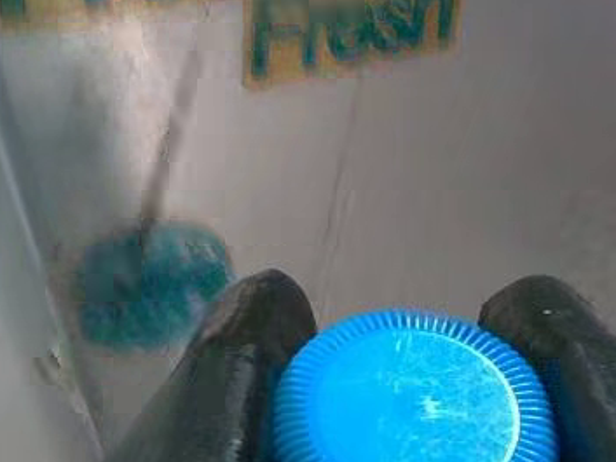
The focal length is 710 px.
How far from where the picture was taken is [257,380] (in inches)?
2.76

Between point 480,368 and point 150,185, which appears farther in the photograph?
point 150,185

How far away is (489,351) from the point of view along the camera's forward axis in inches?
2.93

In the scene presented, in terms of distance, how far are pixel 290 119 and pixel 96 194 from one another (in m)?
0.091

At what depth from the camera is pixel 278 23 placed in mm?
301

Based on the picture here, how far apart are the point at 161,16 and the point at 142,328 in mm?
140

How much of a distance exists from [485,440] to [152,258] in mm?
266

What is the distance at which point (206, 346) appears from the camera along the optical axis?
0.251 feet

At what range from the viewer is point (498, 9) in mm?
352

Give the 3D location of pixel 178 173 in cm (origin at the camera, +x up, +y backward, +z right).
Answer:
(2.4, -30.9, -5.6)

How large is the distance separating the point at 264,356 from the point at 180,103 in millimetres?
239

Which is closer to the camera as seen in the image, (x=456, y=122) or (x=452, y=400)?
(x=452, y=400)

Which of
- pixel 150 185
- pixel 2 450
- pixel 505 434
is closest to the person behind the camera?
pixel 505 434

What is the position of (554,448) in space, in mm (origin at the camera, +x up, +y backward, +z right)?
(-22, -69, 25)

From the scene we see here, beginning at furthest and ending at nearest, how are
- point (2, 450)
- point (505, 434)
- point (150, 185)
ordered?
point (2, 450) > point (150, 185) > point (505, 434)

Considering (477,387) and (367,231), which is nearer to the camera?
(477,387)

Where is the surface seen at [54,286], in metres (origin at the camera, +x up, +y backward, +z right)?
(-0.025, -0.307, -0.109)

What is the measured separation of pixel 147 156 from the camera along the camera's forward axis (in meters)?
0.300

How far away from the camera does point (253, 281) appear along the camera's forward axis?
93mm

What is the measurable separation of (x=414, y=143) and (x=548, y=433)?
29.9 centimetres

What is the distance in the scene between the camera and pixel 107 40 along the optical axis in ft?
0.908

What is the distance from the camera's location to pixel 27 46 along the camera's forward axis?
267mm

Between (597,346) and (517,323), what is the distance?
0.011 m
